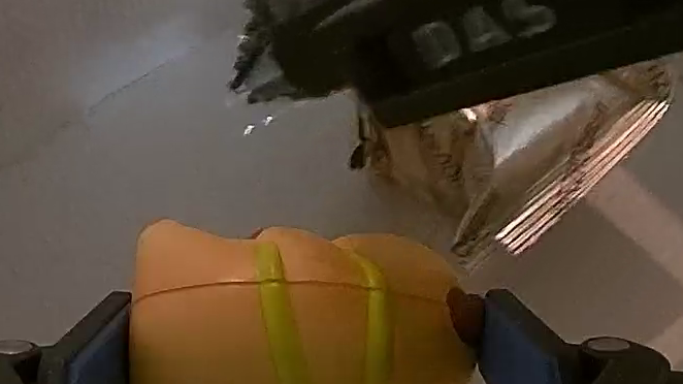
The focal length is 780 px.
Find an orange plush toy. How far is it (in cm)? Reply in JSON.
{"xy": [292, 349], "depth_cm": 12.5}
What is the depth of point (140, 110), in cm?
28.0
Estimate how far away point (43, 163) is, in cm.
26.6
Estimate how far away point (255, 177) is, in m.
0.264
